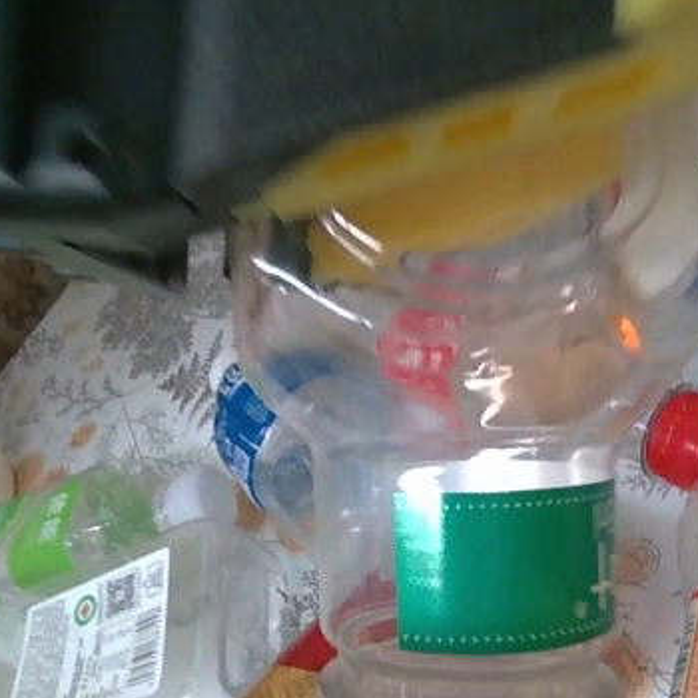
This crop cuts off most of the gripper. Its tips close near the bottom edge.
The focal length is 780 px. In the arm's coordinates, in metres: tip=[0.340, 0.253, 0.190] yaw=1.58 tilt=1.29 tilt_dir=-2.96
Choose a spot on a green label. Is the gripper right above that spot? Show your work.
Green label: pixel (501, 559)
Going straight down, the gripper lands at: (358, 696)
Offset right in the image ~ 0.023 m
Offset up in the image ~ 0.010 m
Image right, in the arm's axes = (cos(yaw), sin(yaw)) = (cos(1.58), sin(1.58)) = (-0.009, 1.000)
Image up, in the arm's axes = (-sin(yaw), cos(yaw)) = (-1.000, -0.009)
Move = offset right * image right + offset up * image up = 0.023 * (-0.009, 1.000) + 0.010 * (-1.000, -0.009) = (-0.010, 0.023) m
New position = tip + move = (0.340, 0.253) + (-0.010, 0.023) = (0.330, 0.276) m
Length of the move = sqrt((-0.010)**2 + 0.023**2) = 0.025 m
Lined up (within 0.02 m)? 0.025 >= 0.02, so no
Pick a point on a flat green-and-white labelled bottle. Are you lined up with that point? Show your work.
Flat green-and-white labelled bottle: pixel (72, 637)
Going straight down, the gripper lands at: (358, 696)
Offset right in the image ~ -0.195 m
Offset up in the image ~ 0.115 m
Image right, in the arm's axes = (cos(yaw), sin(yaw)) = (cos(1.58), sin(1.58)) = (-0.009, 1.000)
Image up, in the arm's axes = (-sin(yaw), cos(yaw)) = (-1.000, -0.009)
Move = offset right * image right + offset up * image up = -0.195 * (-0.009, 1.000) + 0.115 * (-1.000, -0.009) = (-0.113, -0.196) m
New position = tip + move = (0.340, 0.253) + (-0.113, -0.196) = (0.227, 0.057) m
Length of the move = sqrt((-0.113)**2 + (-0.196)**2) = 0.226 m
Lined up (within 0.02 m)? 0.226 >= 0.02, so no
